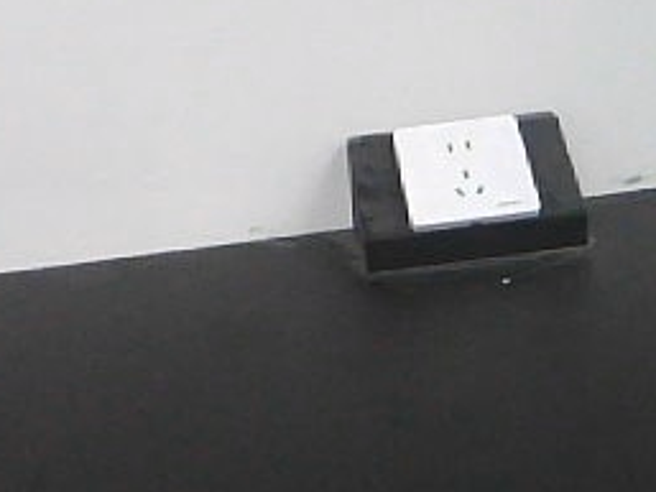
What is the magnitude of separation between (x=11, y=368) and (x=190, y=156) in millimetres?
211

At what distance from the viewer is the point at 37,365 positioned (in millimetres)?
746

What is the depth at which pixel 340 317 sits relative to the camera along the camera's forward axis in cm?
76.5

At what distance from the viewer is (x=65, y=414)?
686mm

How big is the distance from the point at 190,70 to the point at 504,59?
21.2 centimetres

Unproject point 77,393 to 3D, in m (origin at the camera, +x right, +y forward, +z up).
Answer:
(-0.142, 0.708, -0.084)

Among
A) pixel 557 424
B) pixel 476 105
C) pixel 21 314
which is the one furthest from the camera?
pixel 476 105

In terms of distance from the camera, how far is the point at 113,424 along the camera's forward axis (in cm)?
67.0

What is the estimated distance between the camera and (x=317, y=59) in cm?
86.0

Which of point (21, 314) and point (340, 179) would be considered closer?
point (21, 314)

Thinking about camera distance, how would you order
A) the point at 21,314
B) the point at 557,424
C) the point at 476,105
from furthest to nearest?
1. the point at 476,105
2. the point at 21,314
3. the point at 557,424

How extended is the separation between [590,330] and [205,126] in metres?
0.307

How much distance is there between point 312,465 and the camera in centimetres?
61.0

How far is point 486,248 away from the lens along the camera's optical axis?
82.1 cm

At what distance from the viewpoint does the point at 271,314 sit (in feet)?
2.557

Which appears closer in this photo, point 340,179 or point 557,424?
point 557,424

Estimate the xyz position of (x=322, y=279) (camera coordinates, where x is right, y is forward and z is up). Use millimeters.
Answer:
(-3, 822, -22)

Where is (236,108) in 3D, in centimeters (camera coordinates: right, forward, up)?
(-6.3, 86.8, 9.4)

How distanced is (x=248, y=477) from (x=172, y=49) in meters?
0.351

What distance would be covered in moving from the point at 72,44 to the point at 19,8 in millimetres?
41

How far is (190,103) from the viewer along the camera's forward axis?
2.834 feet

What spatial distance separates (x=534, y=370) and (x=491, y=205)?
17.1 cm

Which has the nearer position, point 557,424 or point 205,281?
point 557,424
